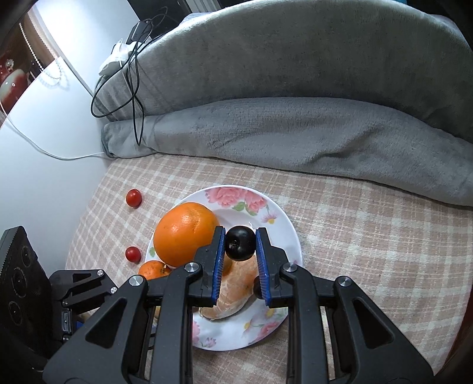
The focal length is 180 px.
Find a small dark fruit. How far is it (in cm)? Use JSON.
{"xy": [240, 237], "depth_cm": 11.8}
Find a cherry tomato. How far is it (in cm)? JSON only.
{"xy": [133, 196], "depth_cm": 28.8}
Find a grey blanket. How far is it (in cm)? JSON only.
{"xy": [321, 135], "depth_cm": 18.2}
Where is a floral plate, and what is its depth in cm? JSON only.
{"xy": [235, 204], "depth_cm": 20.1}
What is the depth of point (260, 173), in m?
0.24
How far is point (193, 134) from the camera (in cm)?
26.2
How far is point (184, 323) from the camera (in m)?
0.05
